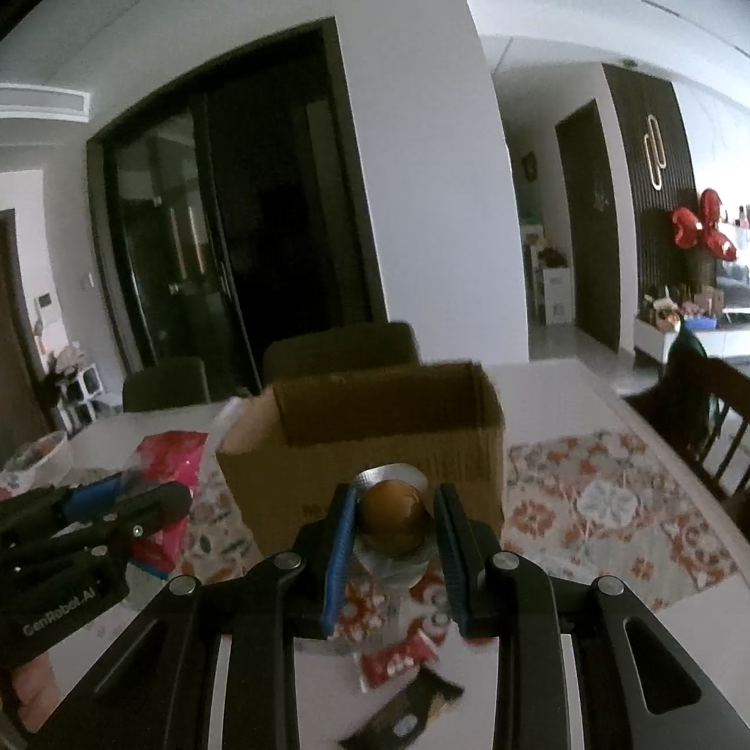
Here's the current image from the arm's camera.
<question>Suppose a depth-based mist overlay is applied to the picture. Which of the smaller red packet at [378, 667] or the vacuum-packed brown egg at [391, 511] would be hidden less by the mist?</question>
<answer>the vacuum-packed brown egg</answer>
<question>If you rotated this photo by 180 degrees, would the vacuum-packed brown egg at [391, 511] be the lower of the two, compared with the smaller red packet at [378, 667]?</question>
<answer>yes</answer>
